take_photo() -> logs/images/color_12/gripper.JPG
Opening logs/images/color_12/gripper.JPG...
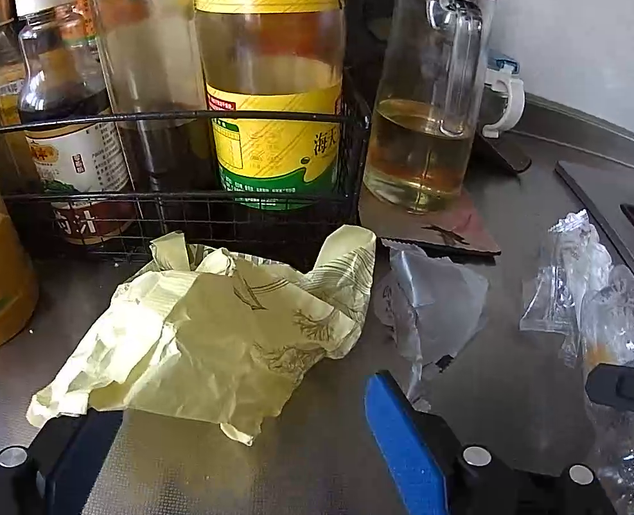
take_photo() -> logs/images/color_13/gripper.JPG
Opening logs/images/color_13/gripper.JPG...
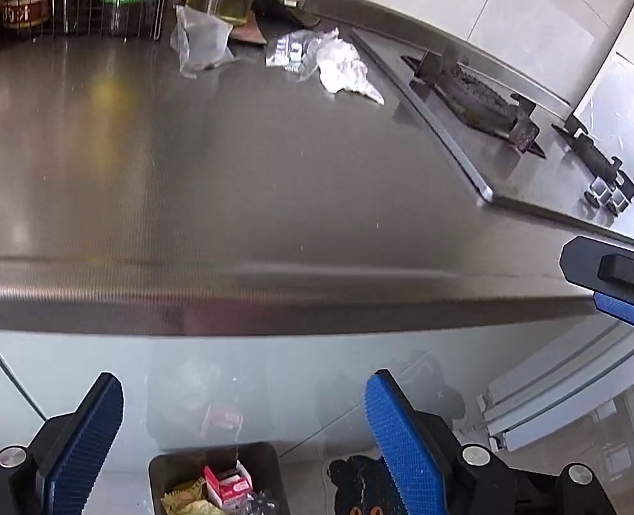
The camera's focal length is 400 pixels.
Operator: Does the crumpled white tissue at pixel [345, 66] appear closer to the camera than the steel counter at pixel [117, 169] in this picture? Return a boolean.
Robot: false
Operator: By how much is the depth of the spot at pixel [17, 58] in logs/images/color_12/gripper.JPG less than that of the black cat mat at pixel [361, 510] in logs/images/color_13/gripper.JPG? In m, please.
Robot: 0.727 m
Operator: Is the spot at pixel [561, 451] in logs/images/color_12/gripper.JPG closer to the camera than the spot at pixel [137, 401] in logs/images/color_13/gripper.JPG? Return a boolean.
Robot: true
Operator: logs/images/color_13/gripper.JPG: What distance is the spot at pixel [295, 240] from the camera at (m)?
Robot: about 0.215 m
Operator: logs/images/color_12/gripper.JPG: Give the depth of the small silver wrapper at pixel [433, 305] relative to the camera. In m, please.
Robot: about 0.168 m
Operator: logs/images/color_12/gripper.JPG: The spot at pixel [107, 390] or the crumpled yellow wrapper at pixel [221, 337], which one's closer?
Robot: the spot at pixel [107, 390]
